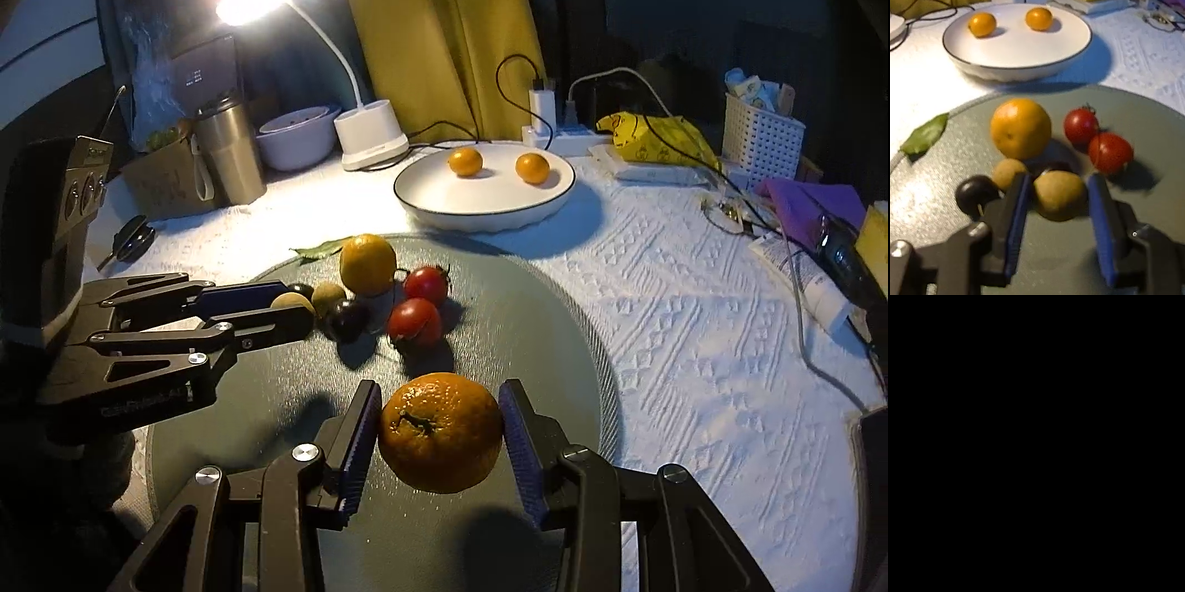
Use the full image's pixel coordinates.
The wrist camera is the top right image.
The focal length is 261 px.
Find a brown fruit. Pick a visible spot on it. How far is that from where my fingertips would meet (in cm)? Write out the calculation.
Where the fingertips would meet: pixel (1056, 184), depth ≈ 13.1 cm
Brown fruit: pixel (1059, 195), depth ≈ 11.3 cm
Ahead = object depth − fingertip depth = 11.3 − 13.1 = -1.8 cm
Right of the fingertips ≈ 0.1 cm
Down from the fingertips ≈ 0.1 cm
Straight-line distance = √(ahead² + right² + down²) = √((-1.8)² + 0.1² + 0.1²) = 1.8 cm
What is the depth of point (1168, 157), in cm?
20.1
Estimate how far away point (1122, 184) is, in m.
0.182
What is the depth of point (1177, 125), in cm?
23.0
